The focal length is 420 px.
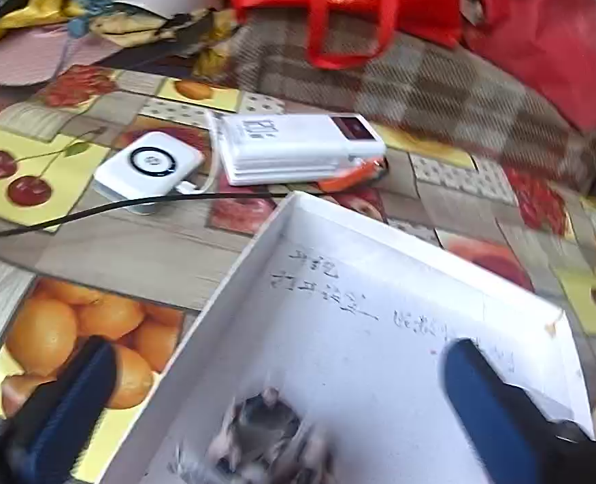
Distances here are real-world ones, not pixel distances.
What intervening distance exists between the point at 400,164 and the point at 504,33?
0.39 meters

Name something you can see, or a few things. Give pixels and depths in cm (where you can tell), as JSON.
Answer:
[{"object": "white power bank", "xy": [299, 138], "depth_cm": 36.3}, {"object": "blurred black-and-white patterned fabric scrunchie", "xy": [268, 461]}, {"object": "shallow white cardboard tray", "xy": [421, 278], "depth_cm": 30.2}]

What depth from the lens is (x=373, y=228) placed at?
0.976 feet

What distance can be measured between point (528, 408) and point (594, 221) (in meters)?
0.60

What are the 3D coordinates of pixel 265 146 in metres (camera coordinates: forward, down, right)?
(0.346, -0.080, -0.027)

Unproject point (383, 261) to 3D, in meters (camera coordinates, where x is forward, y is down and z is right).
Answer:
(0.304, 0.014, 0.063)

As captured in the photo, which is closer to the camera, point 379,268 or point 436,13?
point 379,268

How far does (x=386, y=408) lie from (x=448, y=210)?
0.893 feet

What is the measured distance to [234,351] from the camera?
0.23 meters

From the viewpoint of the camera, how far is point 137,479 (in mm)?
152

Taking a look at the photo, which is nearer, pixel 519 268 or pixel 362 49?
pixel 519 268

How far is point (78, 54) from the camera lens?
55.5cm

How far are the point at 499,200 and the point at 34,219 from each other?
1.617 feet

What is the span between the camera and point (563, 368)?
0.842 feet

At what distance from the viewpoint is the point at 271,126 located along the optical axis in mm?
369

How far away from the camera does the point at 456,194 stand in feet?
1.51

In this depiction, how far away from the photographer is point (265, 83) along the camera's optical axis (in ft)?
2.10

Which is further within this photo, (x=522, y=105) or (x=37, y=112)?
(x=522, y=105)
